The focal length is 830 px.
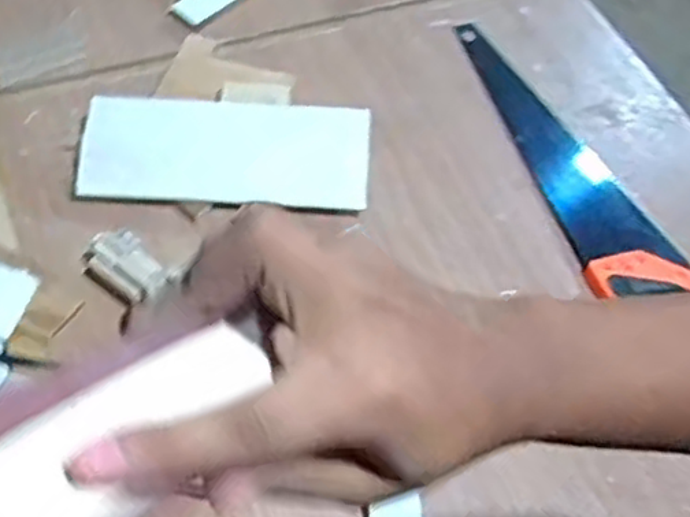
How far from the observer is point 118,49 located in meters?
1.05

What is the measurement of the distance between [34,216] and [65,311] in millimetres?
143

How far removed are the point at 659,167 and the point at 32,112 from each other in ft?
2.38

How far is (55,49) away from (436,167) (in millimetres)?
471

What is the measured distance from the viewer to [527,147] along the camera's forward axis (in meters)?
1.00

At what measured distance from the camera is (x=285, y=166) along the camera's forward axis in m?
0.90

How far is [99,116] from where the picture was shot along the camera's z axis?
884 millimetres

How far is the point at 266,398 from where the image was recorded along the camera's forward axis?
23.3 cm

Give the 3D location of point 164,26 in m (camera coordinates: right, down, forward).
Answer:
(-0.236, -0.302, 1.055)

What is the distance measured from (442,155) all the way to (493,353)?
0.71 meters

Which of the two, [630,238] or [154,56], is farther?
[154,56]

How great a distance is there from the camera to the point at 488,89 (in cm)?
105.0

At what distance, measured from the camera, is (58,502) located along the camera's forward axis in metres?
0.20

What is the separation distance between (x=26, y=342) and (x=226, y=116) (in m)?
0.33

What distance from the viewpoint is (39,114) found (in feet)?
3.04

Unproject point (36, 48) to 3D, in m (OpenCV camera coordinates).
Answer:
(-0.376, -0.255, 0.969)

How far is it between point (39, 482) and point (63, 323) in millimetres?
596

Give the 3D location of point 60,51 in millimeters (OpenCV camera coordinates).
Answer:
(-340, -248, 955)

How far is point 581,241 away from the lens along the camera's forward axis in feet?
3.04
